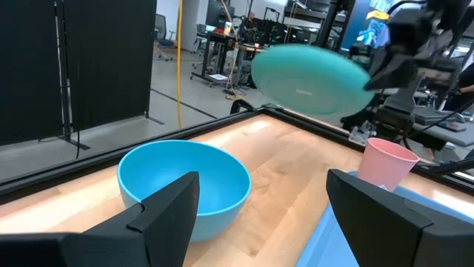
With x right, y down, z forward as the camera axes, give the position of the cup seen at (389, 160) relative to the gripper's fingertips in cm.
[24.0, 2.2, 28.8]
